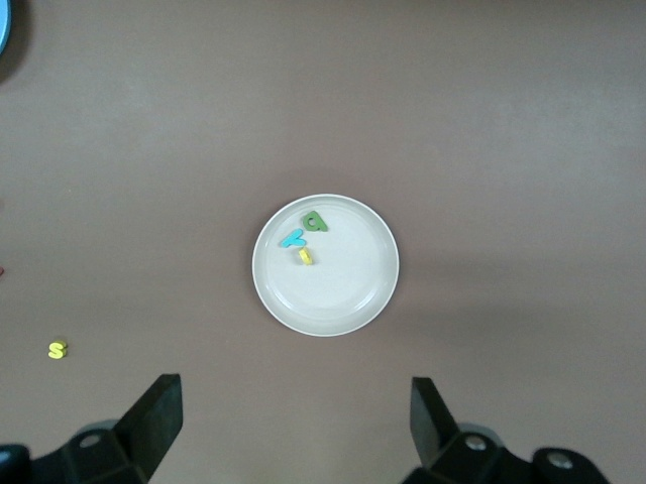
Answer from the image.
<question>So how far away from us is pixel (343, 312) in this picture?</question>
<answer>557 millimetres</answer>
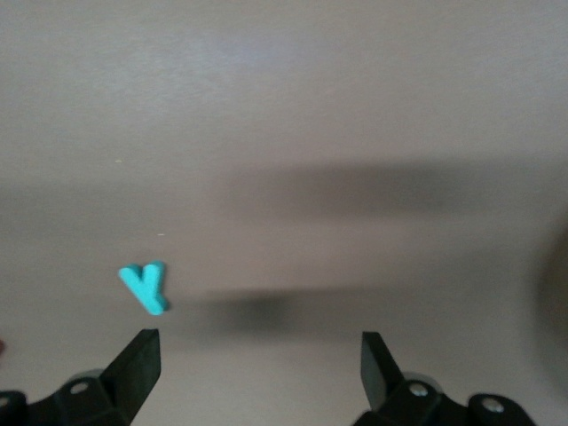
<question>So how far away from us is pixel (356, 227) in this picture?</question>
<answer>194 millimetres</answer>
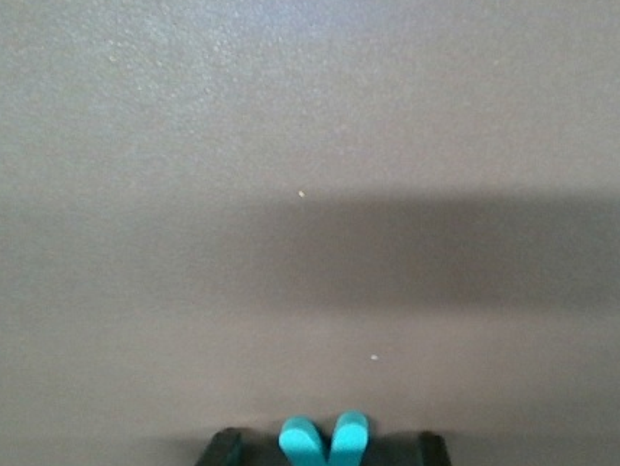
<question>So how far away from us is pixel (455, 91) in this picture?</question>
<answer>136 millimetres</answer>
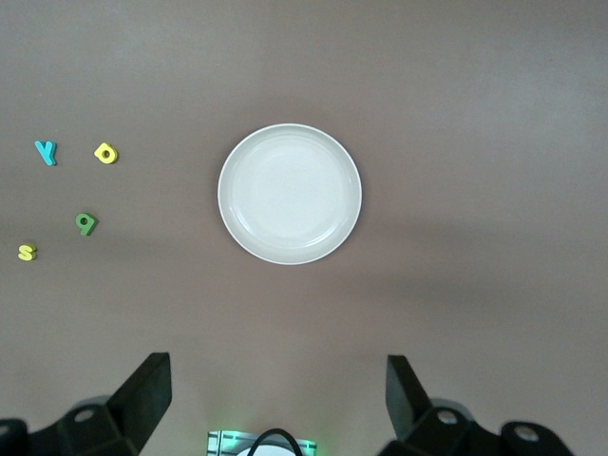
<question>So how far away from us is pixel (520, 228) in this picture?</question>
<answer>546 millimetres</answer>
